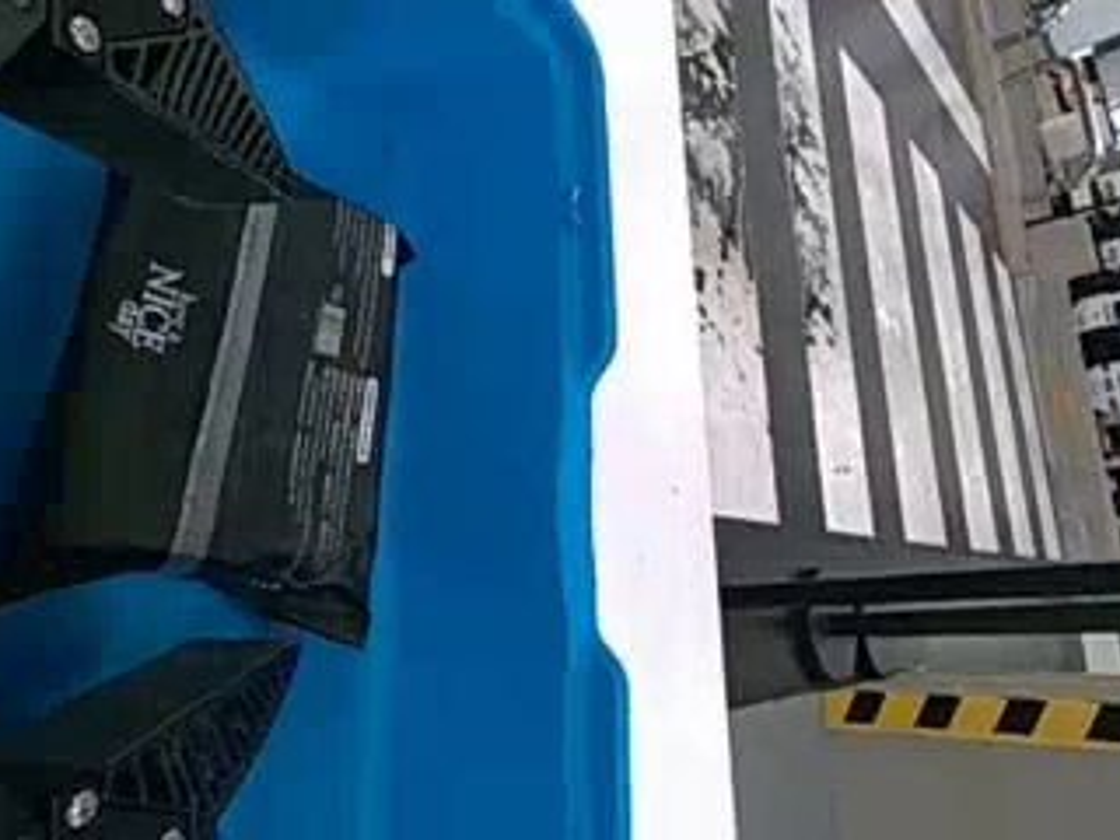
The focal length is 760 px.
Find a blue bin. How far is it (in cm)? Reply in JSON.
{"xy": [453, 729], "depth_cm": 20.8}
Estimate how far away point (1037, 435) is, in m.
5.295
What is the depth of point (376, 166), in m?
0.254
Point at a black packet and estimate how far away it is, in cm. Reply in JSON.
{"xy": [222, 411], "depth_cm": 18.3}
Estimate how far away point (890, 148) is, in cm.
377.7
